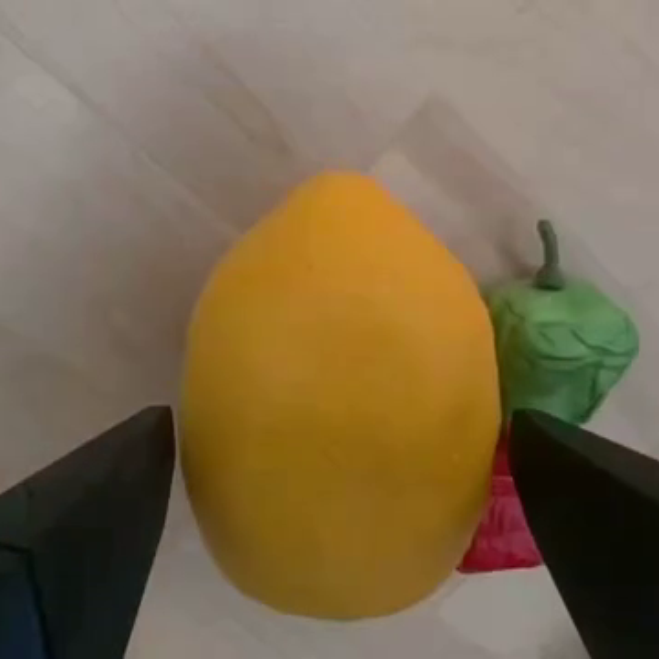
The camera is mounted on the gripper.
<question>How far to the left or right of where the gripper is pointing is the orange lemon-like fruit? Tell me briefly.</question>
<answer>Estimate: 3 millimetres left.</answer>
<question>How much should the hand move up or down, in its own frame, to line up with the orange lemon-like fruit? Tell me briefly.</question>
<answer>The orange lemon-like fruit is 21 millimetres up.</answer>
